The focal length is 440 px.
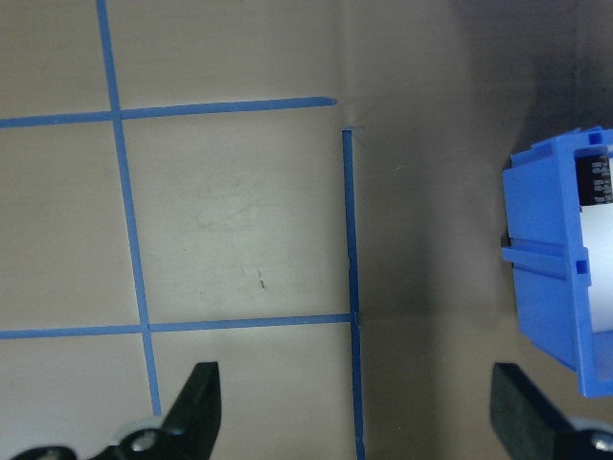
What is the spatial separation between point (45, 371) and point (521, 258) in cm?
54.5

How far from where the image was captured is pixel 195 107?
46.5 centimetres

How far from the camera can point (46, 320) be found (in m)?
0.509

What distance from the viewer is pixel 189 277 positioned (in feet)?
1.634

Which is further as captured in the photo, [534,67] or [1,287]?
[1,287]

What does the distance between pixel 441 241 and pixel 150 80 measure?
35.3cm

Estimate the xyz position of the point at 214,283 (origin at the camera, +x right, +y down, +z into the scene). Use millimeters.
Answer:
(-108, 59, 499)

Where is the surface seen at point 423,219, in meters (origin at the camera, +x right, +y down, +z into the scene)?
(0.123, -0.011, 0.483)

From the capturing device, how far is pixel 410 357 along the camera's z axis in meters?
0.512

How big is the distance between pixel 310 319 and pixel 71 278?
27.4 centimetres

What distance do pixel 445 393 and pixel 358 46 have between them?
1.312ft

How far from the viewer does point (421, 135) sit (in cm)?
46.7

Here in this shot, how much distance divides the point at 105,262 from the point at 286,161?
0.762ft

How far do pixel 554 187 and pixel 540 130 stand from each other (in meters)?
0.132

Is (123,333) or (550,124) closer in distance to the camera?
(550,124)

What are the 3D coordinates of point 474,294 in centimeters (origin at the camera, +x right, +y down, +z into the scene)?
(18.4, 7.2, 49.7)

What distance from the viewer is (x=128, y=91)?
462 millimetres

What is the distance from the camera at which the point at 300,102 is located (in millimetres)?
462

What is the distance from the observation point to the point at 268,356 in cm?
51.4

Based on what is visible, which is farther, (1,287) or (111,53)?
(1,287)

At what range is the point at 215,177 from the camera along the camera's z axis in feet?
1.566
